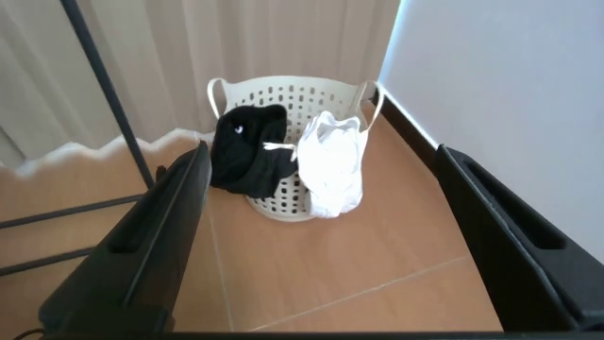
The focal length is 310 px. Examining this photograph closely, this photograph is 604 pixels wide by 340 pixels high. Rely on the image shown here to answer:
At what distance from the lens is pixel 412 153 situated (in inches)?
48.35

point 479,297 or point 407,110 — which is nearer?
point 479,297

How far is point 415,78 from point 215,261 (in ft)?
3.115

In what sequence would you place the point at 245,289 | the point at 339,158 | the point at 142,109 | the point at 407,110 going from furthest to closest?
the point at 407,110, the point at 142,109, the point at 245,289, the point at 339,158

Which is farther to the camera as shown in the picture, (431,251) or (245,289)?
(431,251)

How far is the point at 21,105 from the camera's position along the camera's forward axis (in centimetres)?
93.4

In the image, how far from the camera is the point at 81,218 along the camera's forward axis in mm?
924

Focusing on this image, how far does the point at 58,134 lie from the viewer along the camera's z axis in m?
1.061

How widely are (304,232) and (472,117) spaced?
632 mm

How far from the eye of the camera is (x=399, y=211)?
3.338ft

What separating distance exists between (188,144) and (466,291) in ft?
3.447

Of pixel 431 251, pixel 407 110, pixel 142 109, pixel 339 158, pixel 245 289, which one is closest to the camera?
pixel 339 158

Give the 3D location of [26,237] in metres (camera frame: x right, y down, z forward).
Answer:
(-0.784, 0.194, 0.870)

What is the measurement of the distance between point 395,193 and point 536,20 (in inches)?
23.83

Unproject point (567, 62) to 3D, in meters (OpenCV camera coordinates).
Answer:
(0.601, -0.241, 0.681)

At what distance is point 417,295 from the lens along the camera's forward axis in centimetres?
82.7

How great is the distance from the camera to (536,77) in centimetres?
74.8

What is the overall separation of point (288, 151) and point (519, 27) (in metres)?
0.661

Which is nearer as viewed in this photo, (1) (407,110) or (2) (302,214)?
(2) (302,214)

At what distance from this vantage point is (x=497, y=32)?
0.814 meters

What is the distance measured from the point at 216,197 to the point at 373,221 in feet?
1.689

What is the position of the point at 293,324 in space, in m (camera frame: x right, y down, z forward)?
(-0.017, 0.381, 0.754)

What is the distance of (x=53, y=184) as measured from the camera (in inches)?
39.73
